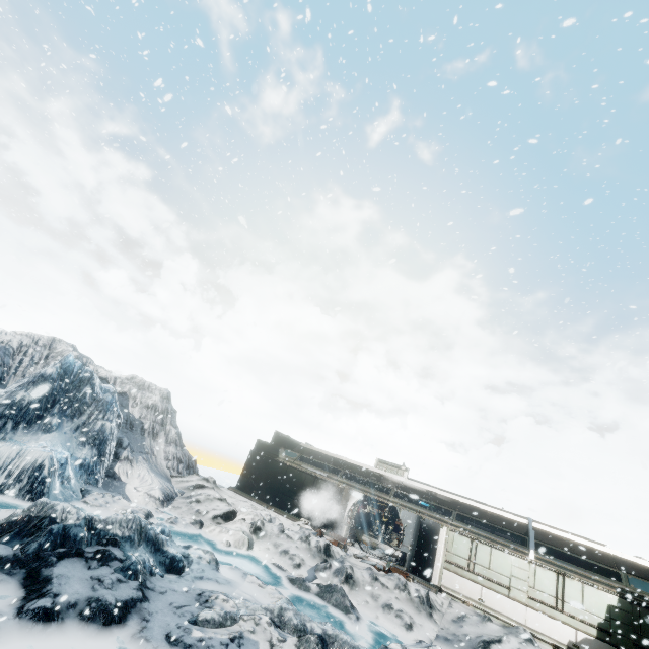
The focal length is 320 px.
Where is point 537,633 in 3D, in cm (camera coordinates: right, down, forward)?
(931, 1347, 1416)

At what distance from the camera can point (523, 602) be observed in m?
14.8

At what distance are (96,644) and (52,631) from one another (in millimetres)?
855

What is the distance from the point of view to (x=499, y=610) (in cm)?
1498

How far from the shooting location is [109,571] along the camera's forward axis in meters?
7.94

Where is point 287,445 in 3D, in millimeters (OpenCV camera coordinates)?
(-2994, 9803, 26250)

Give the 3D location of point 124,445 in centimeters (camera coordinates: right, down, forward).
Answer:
(-1129, 683, 1830)

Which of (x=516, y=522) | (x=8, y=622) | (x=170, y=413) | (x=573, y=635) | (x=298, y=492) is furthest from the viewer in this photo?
(x=170, y=413)

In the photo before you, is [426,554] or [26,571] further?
[426,554]

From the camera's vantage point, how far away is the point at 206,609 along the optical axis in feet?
26.8

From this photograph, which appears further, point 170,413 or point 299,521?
point 170,413

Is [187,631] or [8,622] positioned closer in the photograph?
[8,622]

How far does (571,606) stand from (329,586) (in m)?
10.8

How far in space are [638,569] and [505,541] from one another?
19.4 feet

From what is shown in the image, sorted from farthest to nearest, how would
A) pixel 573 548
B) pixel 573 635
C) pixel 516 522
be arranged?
pixel 516 522
pixel 573 548
pixel 573 635

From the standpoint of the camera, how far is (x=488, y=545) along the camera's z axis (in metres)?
16.3

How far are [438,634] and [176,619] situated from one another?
34.8 ft

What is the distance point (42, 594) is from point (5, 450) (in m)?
7.99

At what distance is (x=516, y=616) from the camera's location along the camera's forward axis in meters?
14.7

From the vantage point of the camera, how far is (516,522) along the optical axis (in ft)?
60.3

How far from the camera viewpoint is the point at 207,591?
927cm

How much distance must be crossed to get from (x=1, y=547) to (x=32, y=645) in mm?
3061

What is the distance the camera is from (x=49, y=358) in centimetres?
2019
